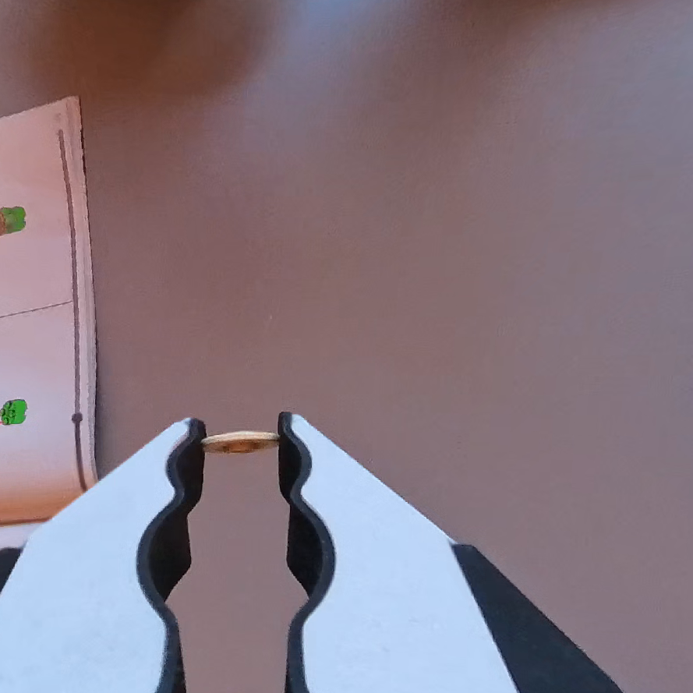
> In terms of depth, which comes first from the camera: point (361, 535) or point (686, 33)?
point (361, 535)
> Estimate the distance from the camera to point (688, 27). (Unit: millimeters)
282 millimetres
> What is the Euclidean distance between point (650, 601) and point (19, 245) in millimeters?
299 millimetres
> Please compare point (19, 245) and point (650, 601) and say which is nearer to the camera.
point (650, 601)
> Determine whether point (417, 334) or point (49, 670) is closer to the camera.
point (49, 670)
